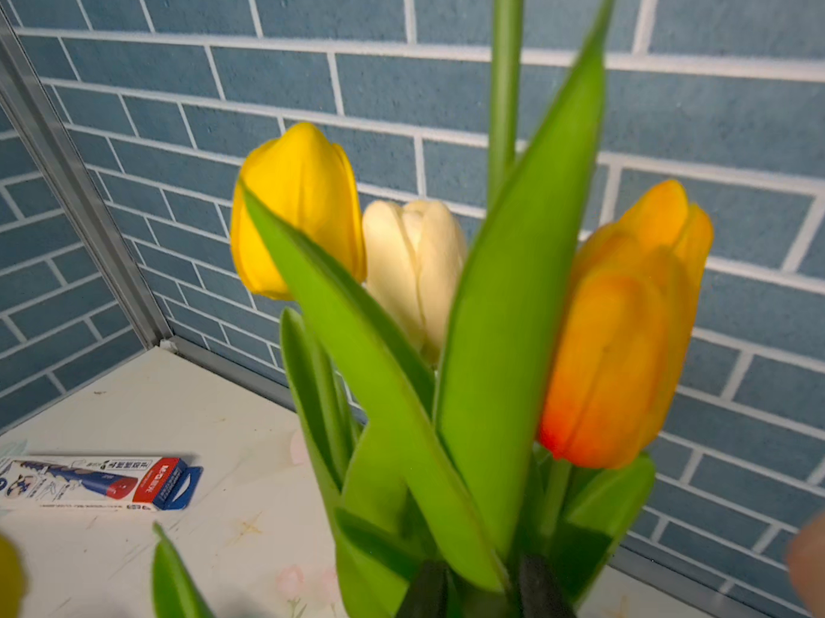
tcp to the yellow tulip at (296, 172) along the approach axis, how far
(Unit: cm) Still 4.5 centimetres.
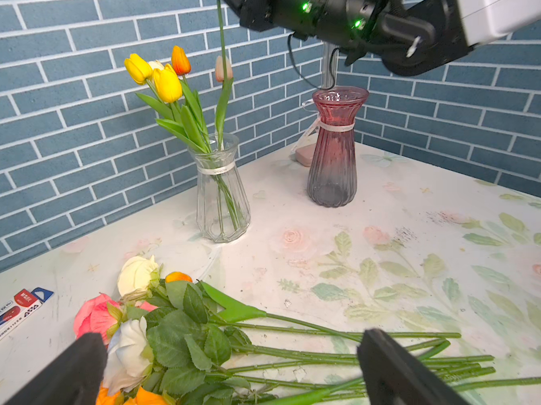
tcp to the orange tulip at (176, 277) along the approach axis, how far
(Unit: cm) Still 23.9 centimetres.
